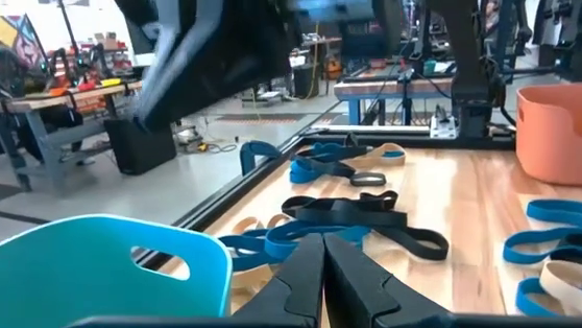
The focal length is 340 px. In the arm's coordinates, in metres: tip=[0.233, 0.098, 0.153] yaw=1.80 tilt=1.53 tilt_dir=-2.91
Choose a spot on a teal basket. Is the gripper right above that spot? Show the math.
Teal basket: pixel (58, 276)
Spot straight below the gripper: below the picture
Gap right in the picture ~ -0.210 m
Gap up in the picture ~ 0.126 m
Picture right, in the arm's axes = (cos(yaw), sin(yaw)) = (cos(1.80), sin(1.80)) = (-0.227, 0.974)
Picture up, in the arm's axes = (-sin(yaw), cos(yaw)) = (-0.974, -0.227)
Move = gap right * picture right + gap up * picture up = -0.210 * (-0.227, 0.974) + 0.126 * (-0.974, -0.227) = (-0.075, -0.233) m
Target = tip + move = (0.233, 0.098) + (-0.075, -0.233) = (0.158, -0.135) m
Length of the move = sqrt((-0.075)**2 + (-0.233)**2) = 0.245 m
Lined up (within 0.02 m)? 0.245 >= 0.02, so no
